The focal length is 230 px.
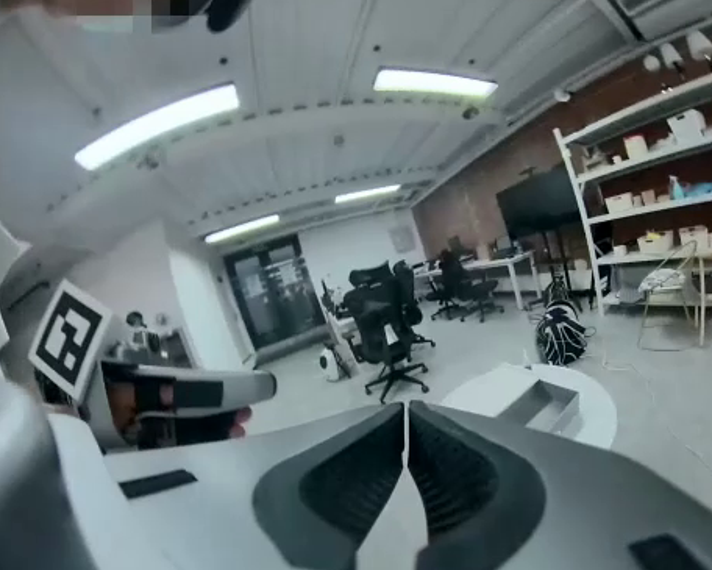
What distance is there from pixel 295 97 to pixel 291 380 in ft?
10.849

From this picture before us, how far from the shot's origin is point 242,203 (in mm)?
3475

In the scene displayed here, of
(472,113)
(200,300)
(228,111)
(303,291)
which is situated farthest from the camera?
(303,291)

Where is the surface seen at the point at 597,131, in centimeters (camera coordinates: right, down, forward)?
(204.4, -142.2, 118.0)

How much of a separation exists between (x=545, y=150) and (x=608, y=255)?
158.8cm

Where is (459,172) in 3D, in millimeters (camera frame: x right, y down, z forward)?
(1808, -2079, 3756)

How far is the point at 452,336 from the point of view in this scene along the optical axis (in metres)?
2.722

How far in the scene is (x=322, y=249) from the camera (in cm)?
511.7

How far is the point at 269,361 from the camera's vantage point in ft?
15.290

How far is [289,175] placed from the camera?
123.95 inches

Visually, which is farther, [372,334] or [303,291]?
[303,291]

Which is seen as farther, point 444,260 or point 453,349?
point 444,260

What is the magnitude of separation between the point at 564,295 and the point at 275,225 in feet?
15.376

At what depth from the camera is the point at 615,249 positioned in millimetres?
1308

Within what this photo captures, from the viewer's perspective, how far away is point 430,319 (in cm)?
380.0

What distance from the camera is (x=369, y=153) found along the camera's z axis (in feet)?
10.421

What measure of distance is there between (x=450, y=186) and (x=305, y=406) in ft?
14.232

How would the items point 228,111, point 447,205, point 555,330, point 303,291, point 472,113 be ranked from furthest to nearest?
1. point 303,291
2. point 447,205
3. point 472,113
4. point 228,111
5. point 555,330

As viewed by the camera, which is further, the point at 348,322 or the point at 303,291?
the point at 303,291

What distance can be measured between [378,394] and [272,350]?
132.79 inches

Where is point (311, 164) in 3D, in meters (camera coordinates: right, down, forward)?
(-0.648, -1.613, 3.062)

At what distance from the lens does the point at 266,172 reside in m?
2.869

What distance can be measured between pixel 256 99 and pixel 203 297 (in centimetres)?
280.1
